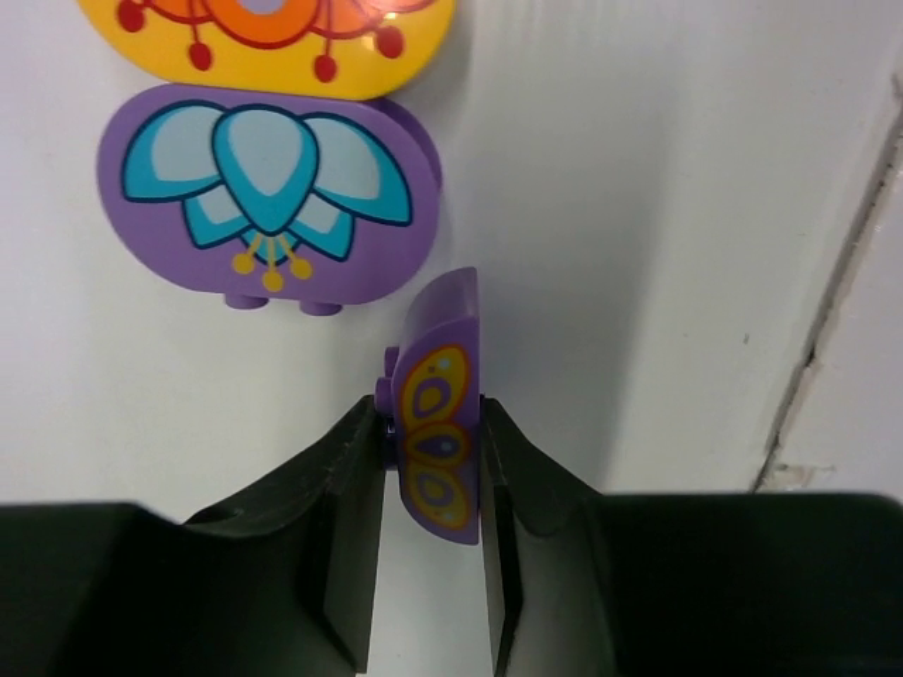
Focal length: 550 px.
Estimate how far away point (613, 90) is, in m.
0.120
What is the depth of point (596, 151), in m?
0.125
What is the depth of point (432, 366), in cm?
12.0
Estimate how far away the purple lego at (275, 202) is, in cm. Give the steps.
True size ~ 6.2 cm
Endpoints: (101, 186), (435, 217)
Size in the image = sqrt((435 - 101)**2 + (217 - 186)**2) = 335 px
Depth = focal length * true size / size in the image = 550 * 6.2 / 335 = 10.2 cm
